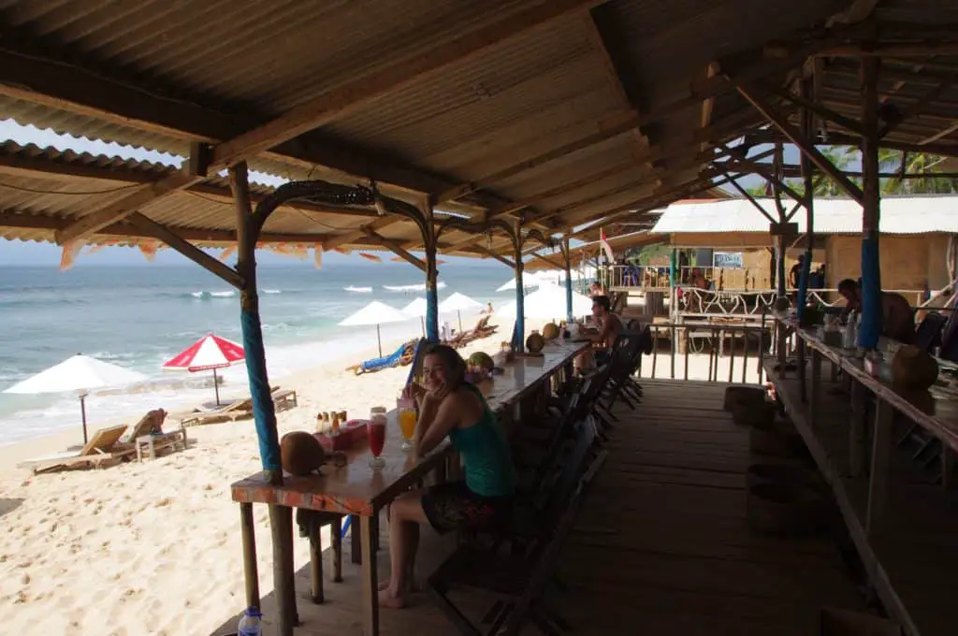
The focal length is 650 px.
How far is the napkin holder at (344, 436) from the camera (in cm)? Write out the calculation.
Edge pixels: (314, 435), (367, 425)
Actual size ≈ 26.1 cm
Apparent size = √((367 - 314)² + (435 - 425)²) = 54 px
Distance = focal length · actual size / apparent size = 650 · 26.1 / 54 = 314.2 cm
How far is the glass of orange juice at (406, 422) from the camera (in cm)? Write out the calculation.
Edge pixels: (407, 398), (407, 447)
Actual size ≈ 24.0 cm
Apparent size = 447 - 398 = 49 px
Distance = focal length · actual size / apparent size = 650 · 24.0 / 49 = 318.4 cm
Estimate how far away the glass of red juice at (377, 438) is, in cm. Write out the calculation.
Edge pixels: (377, 412), (375, 466)
Actual size ≈ 23.9 cm
Apparent size = √((377 - 375)² + (466 - 412)²) = 54 px
Distance = focal length · actual size / apparent size = 650 · 23.9 / 54 = 287.7 cm
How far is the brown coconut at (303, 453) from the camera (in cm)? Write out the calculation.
Edge pixels: (280, 453), (326, 453)
Actual size ≈ 19.4 cm
Apparent size = 326 - 280 = 46 px
Distance = focal length · actual size / apparent size = 650 · 19.4 / 46 = 274.1 cm
